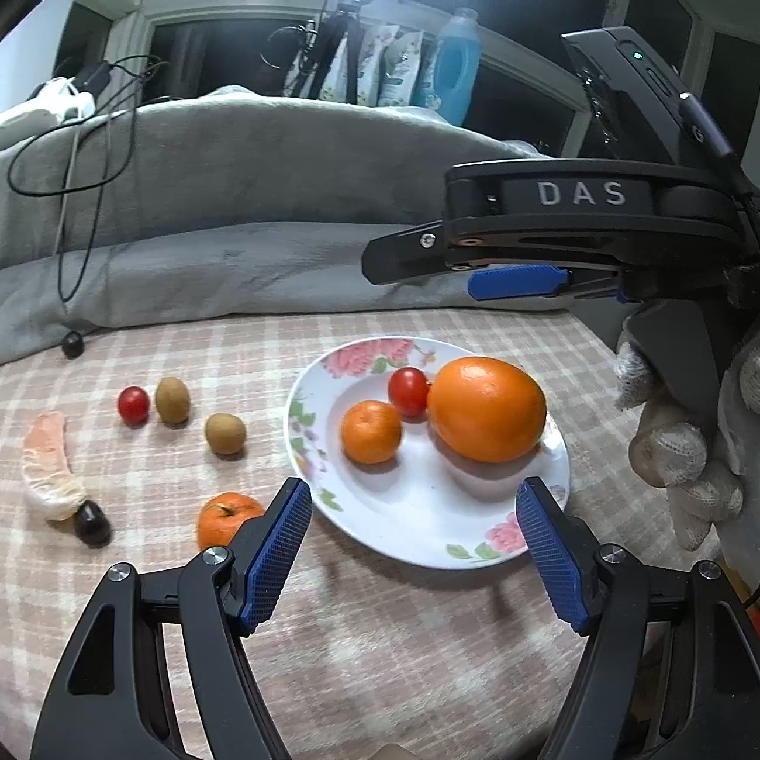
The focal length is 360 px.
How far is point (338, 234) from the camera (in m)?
0.320
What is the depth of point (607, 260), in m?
0.094
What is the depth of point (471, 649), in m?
0.143
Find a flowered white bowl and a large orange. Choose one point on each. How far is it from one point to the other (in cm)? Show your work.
Flowered white bowl: at (432, 507), depth ≈ 19.8 cm
Large orange: at (487, 410), depth ≈ 19.6 cm
Difference across the image ≈ 6.4 cm
Depth difference = 19.8 − 19.6 = 0.2 cm
Straight-line distance = √(difference across the image² + depth difference²) = √(6.4² + 0.2²) = 6.4 cm
